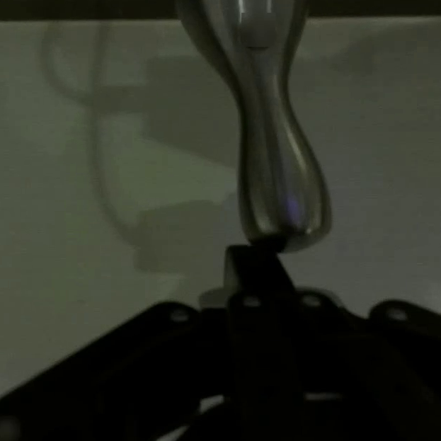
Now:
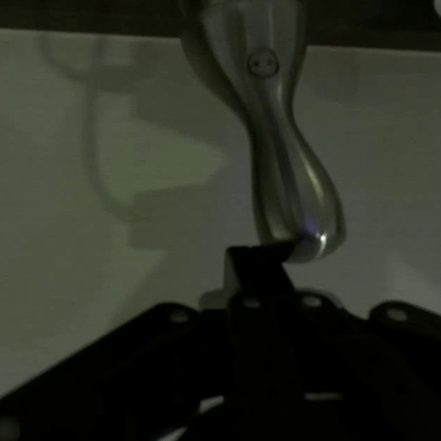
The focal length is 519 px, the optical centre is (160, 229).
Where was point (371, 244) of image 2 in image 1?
[399, 223]
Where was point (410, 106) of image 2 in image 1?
[432, 74]
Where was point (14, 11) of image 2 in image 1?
[11, 2]
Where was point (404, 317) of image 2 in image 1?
on the gripper
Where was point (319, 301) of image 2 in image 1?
on the gripper
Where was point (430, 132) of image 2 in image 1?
out of view
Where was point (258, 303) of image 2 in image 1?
on the gripper
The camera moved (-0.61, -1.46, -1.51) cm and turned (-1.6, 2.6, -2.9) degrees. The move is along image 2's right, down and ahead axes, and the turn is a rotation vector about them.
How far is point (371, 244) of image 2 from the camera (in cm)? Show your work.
Match in image 1: (399, 223)
Lens distortion: small
Corrected for the turn = (399, 223) rotated by (1.6, -2.6, 2.9) degrees = (371, 220)
Parallax in y = 220 - 244 = -24 px
Pixels from centre = 220 - 229 = -9 px
Depth = (focal length * move down - pixels from centre * move ahead) / parallax = (519 * (-1.46) - (-9) * (-1.51)) / (-24) = (-757.74 - 13.59) / (-24) = -771.33 / (-24) = 32.1 cm
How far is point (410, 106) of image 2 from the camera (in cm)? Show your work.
Match in image 1: (432, 74)
Lens distortion: small
Corrected for the turn = (432, 74) rotated by (1.6, -2.6, 2.9) degrees = (412, 75)
Parallax in y = 75 - 106 = -31 px
Pixels from centre = 75 - 229 = -154 px
Depth = (focal length * move down - pixels from centre * move ahead) / parallax = (519 * (-1.46) - (-154) * (-1.51)) / (-31) = (-757.74 - 232.54) / (-31) = -990.28 / (-31) = 31.9 cm
